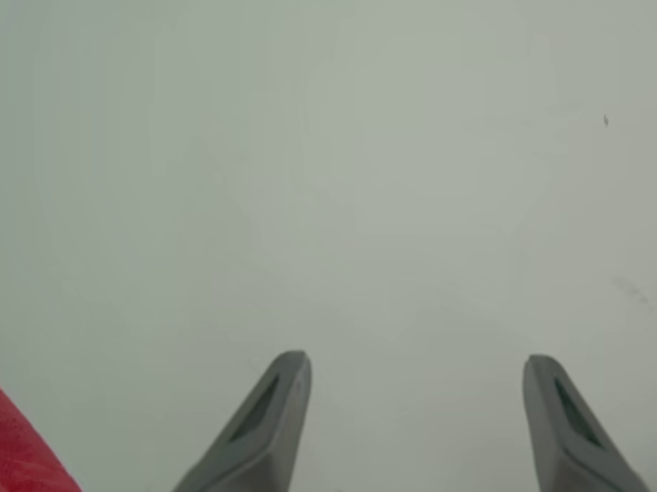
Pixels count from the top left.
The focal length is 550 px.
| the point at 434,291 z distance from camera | 0.56 meters |
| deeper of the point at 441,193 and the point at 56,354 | The point at 56,354 |
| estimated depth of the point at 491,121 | 0.51 meters |
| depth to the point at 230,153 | 0.60 meters |
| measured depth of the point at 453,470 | 0.59 meters |
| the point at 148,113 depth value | 0.62 meters |
